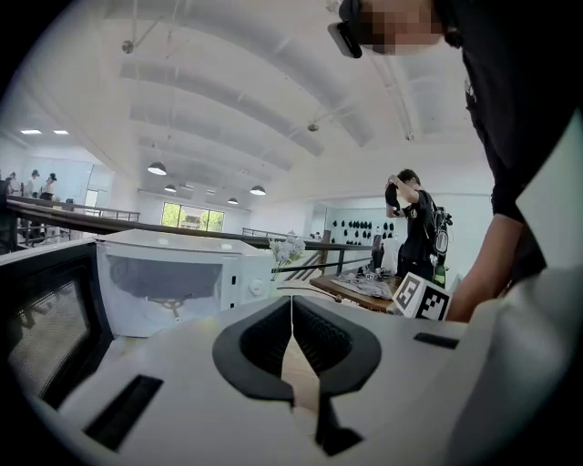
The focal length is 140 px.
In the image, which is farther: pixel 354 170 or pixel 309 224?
pixel 309 224

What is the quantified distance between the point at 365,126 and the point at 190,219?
6710 millimetres

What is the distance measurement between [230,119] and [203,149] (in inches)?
59.82

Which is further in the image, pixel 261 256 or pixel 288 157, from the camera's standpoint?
pixel 288 157

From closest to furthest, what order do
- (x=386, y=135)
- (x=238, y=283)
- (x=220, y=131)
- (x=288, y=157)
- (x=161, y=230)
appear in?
1. (x=238, y=283)
2. (x=161, y=230)
3. (x=386, y=135)
4. (x=220, y=131)
5. (x=288, y=157)

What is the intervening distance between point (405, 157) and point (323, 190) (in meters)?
2.228

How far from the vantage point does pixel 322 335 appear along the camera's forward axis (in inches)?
2.74

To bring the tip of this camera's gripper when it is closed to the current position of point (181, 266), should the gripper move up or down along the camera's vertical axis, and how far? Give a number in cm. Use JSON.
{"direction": "down", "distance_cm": 7.7}

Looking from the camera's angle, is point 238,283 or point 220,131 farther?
point 220,131

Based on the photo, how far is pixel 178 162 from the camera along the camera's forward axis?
3789mm

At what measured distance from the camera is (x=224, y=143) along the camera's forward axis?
3359mm

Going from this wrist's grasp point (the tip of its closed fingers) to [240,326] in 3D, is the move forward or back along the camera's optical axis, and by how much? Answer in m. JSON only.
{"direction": "back", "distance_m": 0.048}

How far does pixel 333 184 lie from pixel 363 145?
1.295 m

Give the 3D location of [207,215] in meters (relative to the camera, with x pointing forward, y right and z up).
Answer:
(5.421, -3.576, 0.668)

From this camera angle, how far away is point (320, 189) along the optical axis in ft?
12.803

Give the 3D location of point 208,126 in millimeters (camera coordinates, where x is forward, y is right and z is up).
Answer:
(2746, -2114, 2685)

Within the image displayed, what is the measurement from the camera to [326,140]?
318.2 centimetres

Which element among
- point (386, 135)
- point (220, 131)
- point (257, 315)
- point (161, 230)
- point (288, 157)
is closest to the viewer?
point (257, 315)

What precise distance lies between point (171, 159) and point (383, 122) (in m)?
6.157

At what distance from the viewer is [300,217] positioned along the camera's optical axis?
4.589 metres

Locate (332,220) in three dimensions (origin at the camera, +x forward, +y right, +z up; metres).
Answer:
(5.479, 1.746, 0.409)

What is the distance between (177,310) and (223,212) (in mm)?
6087

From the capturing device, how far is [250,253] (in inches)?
13.72

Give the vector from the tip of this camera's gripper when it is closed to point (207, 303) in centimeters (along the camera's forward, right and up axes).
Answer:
(29.6, -29.6, -20.1)

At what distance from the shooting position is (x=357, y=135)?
2643 millimetres

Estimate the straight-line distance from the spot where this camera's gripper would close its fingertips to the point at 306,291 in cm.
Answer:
71.1

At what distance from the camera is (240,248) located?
38.8cm
